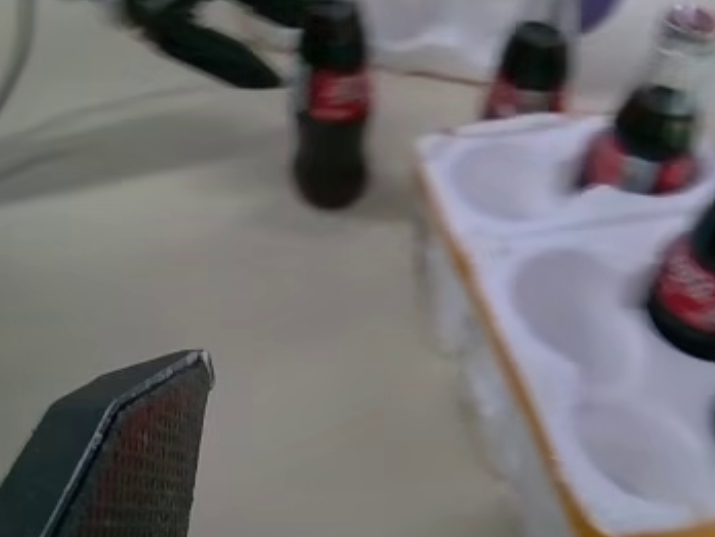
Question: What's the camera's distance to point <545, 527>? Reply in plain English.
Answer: The depth of point <545, 527> is 13.5 in.

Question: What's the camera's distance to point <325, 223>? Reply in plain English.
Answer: The depth of point <325, 223> is 21.6 in.

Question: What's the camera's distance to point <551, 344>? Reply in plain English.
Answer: The depth of point <551, 344> is 14.8 in.

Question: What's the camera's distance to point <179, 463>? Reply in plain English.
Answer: The depth of point <179, 463> is 3.4 in.

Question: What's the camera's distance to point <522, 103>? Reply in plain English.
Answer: The depth of point <522, 103> is 19.8 in.

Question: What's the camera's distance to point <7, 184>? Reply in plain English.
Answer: The depth of point <7, 184> is 22.0 in.

